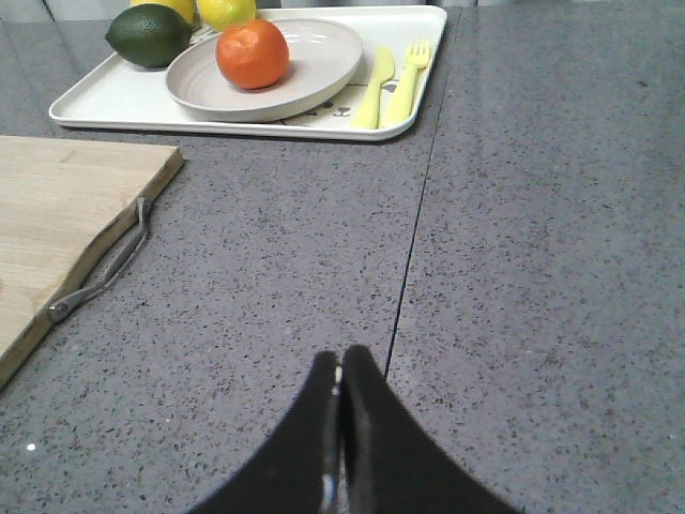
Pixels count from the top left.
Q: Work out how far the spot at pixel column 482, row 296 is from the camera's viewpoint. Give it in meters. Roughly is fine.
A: approximately 0.32 m
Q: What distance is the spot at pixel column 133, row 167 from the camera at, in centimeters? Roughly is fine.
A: approximately 44 cm
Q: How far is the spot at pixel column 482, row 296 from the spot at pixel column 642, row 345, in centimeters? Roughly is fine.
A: approximately 9 cm
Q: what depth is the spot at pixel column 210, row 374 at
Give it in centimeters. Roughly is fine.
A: approximately 30 cm
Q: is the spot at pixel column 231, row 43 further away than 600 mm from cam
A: no
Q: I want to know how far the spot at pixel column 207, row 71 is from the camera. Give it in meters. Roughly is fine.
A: approximately 0.58 m
